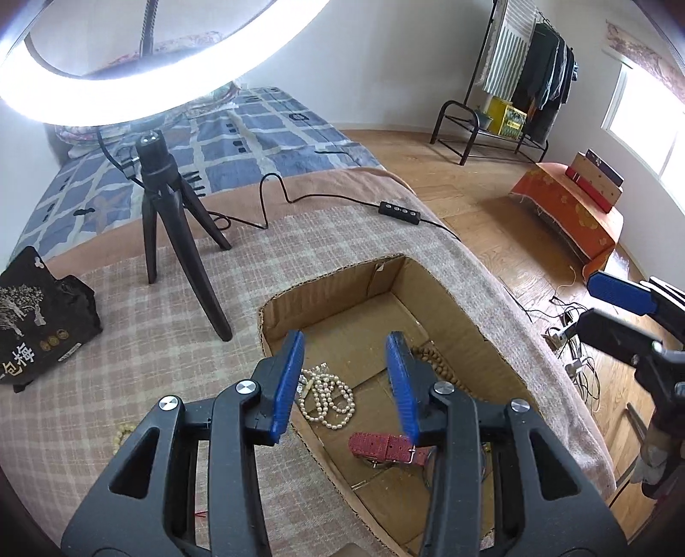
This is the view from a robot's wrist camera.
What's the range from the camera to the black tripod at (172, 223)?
The black tripod at (172, 223) has a depth from the camera of 18.1 cm.
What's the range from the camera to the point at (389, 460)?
The point at (389, 460) has a depth from the camera of 14.3 cm.
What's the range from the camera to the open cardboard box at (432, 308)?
The open cardboard box at (432, 308) has a depth from the camera of 26.0 cm.
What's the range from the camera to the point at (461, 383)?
The point at (461, 383) has a depth from the camera of 23.8 cm.
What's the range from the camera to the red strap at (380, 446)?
The red strap at (380, 446) has a depth from the camera of 14.9 cm.
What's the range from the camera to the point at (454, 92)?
The point at (454, 92) has a depth from the camera of 163.6 cm.
